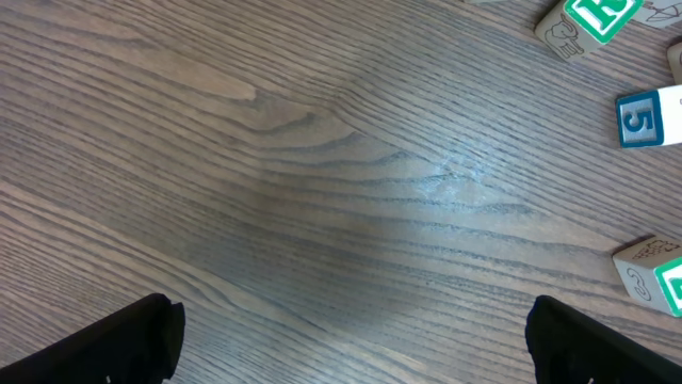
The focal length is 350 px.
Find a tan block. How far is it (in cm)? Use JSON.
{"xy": [569, 41], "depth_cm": 19.2}
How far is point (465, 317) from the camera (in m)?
0.219
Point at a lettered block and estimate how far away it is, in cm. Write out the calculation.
Pixel: (647, 262)
Edge pixels: (647, 240), (647, 305)
Span in the image = 305 - 240 = 65 px
Real span ~ 3.8 cm
Depth = focal length * real span / span in the image = 350 * 3.8 / 65 = 20.5 cm
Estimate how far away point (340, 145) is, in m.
0.217
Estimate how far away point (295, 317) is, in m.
0.225
